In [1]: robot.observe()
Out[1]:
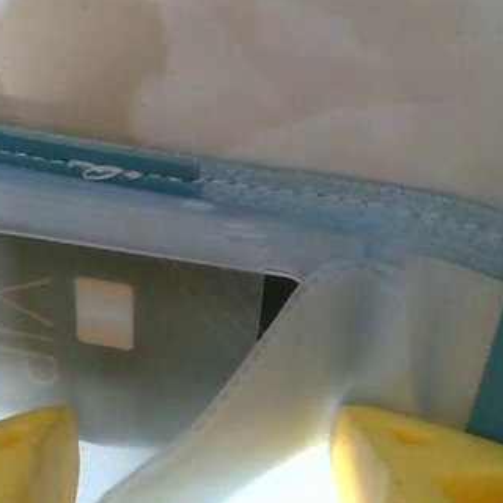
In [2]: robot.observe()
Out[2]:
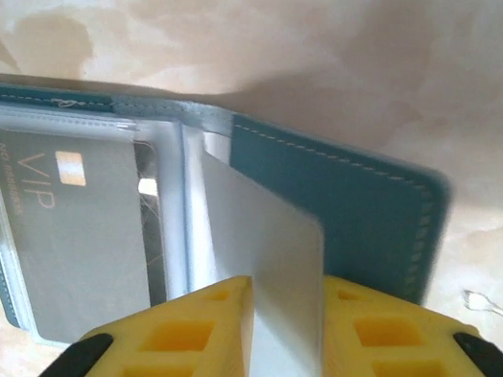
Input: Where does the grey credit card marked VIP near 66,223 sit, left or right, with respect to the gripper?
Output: left
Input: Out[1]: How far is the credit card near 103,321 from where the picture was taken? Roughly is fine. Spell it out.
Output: ninety millimetres
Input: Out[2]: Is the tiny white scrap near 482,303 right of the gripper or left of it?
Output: right
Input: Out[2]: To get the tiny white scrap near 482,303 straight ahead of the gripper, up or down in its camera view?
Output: down
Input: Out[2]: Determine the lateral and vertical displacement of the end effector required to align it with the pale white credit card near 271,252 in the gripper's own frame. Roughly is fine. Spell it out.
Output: left three millimetres; up thirteen millimetres
